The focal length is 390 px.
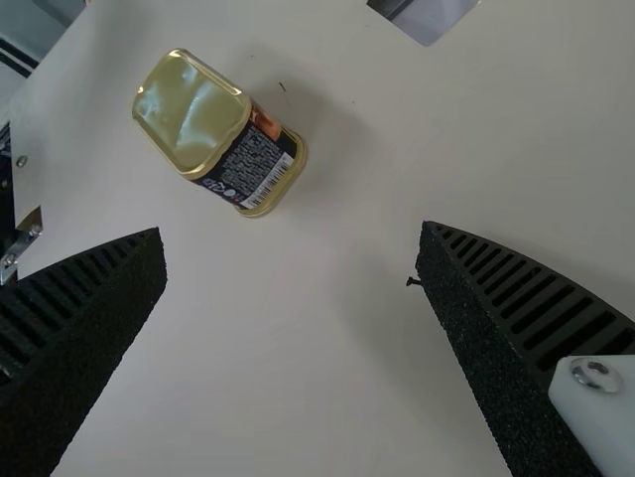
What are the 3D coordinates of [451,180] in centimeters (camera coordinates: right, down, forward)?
(5.7, -2.5, 16.6)

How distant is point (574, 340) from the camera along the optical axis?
0.230ft

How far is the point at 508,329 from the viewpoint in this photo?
75 mm

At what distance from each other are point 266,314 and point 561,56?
0.570 ft

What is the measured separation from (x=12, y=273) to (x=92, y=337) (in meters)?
0.353

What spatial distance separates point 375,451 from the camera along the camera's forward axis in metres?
0.149

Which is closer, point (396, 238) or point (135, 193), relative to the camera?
point (396, 238)

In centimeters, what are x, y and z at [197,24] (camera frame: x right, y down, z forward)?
(-9.8, -17.4, 31.6)

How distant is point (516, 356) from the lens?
0.070 meters

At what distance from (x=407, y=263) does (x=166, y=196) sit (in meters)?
0.179

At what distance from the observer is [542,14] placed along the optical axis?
0.552ft

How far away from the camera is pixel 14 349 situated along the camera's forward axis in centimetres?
7.0

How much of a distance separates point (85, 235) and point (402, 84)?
0.264 m

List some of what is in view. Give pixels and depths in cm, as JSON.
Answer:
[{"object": "can", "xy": [217, 133], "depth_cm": 18.2}]

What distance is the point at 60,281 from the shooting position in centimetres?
8.7

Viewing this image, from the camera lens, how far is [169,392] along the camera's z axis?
214 mm

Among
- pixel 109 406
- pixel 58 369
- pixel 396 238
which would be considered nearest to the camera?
pixel 58 369

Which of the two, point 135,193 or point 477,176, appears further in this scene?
point 135,193
